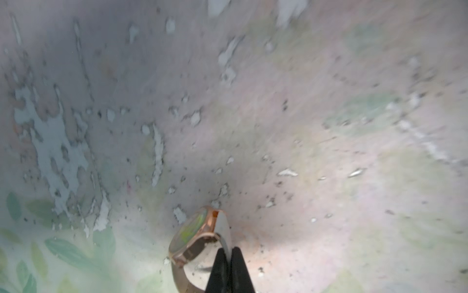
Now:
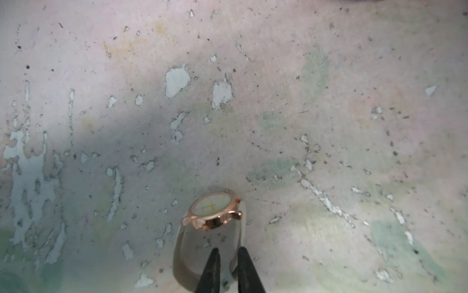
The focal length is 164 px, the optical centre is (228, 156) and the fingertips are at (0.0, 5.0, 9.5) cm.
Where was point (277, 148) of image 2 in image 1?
[370, 80]
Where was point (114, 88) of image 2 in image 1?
[132, 11]
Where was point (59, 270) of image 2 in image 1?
[111, 236]
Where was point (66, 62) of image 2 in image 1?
out of view
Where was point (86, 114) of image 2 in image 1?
[102, 55]
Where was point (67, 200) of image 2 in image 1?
[103, 166]
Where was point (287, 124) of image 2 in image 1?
[391, 41]
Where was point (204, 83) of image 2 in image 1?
out of view
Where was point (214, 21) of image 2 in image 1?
out of view
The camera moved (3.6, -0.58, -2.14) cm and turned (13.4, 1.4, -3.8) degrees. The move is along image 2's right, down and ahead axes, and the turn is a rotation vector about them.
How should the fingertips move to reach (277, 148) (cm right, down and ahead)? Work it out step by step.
In image 1: (370, 80)
Lens distortion: small
With the camera's turn undone = (370, 80) rotated by (-13.4, -1.4, 3.8) degrees = (357, 132)
Parallax in x = 357 - 277 = 80 px
Pixels from centre = 357 - 228 = 129 px
Depth = (focal length * move right - pixels from centre * move ahead) / parallax = (164 * 3.6 - 129 * (-2.14)) / 80 = (590.4 - (-276.06)) / 80 = 866.46 / 80 = 10.8 cm
Right of the camera = (x - centre x) * depth / focal length = (277 - 228) * 10.8 / 164 = 3.2 cm
Down from the camera = (y - centre y) * depth / focal length = (148 - 156) * 10.8 / 164 = -0.5 cm
Offset = (right, down, depth) - fingertips = (3.2, -0.5, 10.8) - (0.0, 5.0, 9.5) = (3.2, -5.5, 1.3) cm
Between the fingers? no
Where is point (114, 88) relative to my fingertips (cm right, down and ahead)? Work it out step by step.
In image 1: (132, 11)
Lens distortion: small
With the camera's turn undone = (132, 11) rotated by (-13.4, -1.4, 3.8) degrees = (149, 62)
Parallax in x = 149 - 114 = 35 px
Pixels from centre = 149 - 228 = -79 px
Depth = (focal length * move right - pixels from centre * move ahead) / parallax = (164 * 3.6 - (-79) * (-2.14)) / 35 = (590.4 - 169.06) / 35 = 421.34 / 35 = 12.0 cm
Right of the camera ~ -8.4 cm
Down from the camera ~ -4.7 cm
Offset = (right, down, depth) - fingertips = (-8.4, -4.7, 12.0) - (0.0, 5.0, 9.5) = (-8.4, -9.7, 2.5) cm
Between the fingers? no
